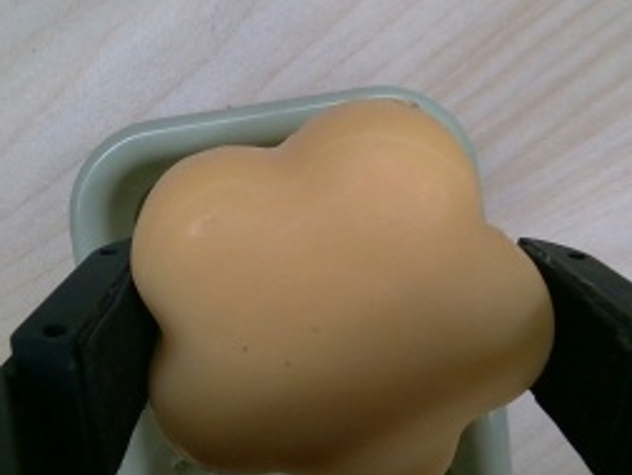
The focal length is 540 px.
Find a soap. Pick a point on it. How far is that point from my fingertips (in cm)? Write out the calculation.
Where the fingertips would meet: at (351, 306), depth ≈ 11.2 cm
Soap: at (348, 303), depth ≈ 7.3 cm
Ahead = object depth - fingertip depth = 7.3 - 11.2 = -3.9 cm
Right of the fingertips ≈ -0.4 cm
Down from the fingertips ≈ -0.3 cm
Straight-line distance = sqrt(ahead^2 + right^2 + down^2) = sqrt((-3.9)^2 + (-0.4)^2 + (-0.3)^2) = 3.9 cm
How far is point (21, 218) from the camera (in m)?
0.14
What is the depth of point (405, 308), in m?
0.07
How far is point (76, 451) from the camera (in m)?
0.07
